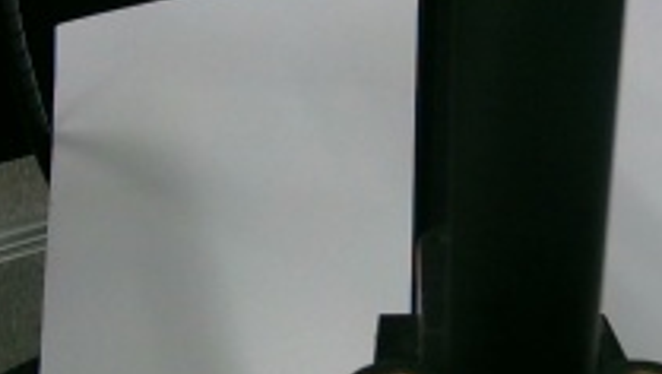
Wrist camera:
camera range to point (251, 49):
43cm
more remote of point (17, 359) and the case at (524, 96):
point (17, 359)
range to point (400, 17):
44cm
point (55, 131) observed depth:
39cm
point (96, 236) depth value:
32cm
more distant: point (245, 163) or point (597, 343):
point (245, 163)
